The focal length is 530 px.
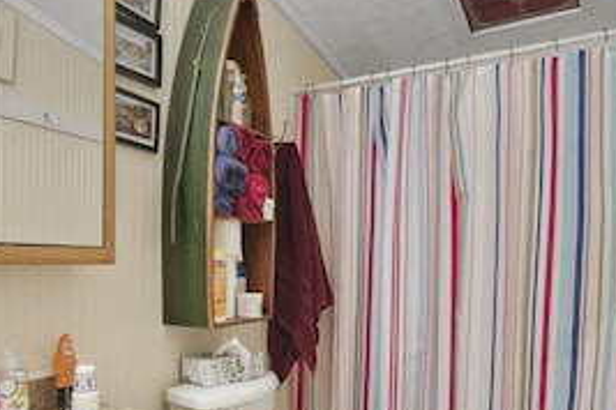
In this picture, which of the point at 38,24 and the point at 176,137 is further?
the point at 176,137

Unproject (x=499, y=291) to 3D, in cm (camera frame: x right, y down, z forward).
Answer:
(64, 32, 187)

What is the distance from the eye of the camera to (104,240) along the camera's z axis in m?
1.15

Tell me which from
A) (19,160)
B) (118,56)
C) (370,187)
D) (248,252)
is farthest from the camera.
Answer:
(370,187)

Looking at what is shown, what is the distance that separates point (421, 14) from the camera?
2.35 m

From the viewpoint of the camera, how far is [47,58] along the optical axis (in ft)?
3.56

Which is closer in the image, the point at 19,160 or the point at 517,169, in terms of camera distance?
the point at 19,160

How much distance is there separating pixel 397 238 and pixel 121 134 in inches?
43.8

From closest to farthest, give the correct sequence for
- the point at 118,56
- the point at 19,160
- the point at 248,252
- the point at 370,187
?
the point at 19,160 < the point at 118,56 < the point at 248,252 < the point at 370,187

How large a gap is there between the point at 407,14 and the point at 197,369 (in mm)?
1669

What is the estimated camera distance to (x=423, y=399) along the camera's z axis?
190 cm

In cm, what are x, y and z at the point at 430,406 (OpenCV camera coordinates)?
(43, 75, 190)

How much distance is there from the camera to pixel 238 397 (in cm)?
139

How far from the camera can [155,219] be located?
1442 millimetres

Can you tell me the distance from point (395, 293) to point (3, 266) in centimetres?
139

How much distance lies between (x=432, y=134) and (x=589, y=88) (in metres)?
0.48

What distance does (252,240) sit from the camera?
1738 millimetres

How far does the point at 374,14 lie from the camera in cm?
234

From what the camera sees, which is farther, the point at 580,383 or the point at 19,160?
the point at 580,383

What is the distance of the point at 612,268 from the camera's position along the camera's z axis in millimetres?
1781

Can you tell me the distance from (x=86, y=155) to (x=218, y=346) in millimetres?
777

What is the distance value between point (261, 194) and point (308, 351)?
591 mm

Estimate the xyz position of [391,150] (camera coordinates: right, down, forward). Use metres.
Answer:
(0.29, -0.17, 2.08)
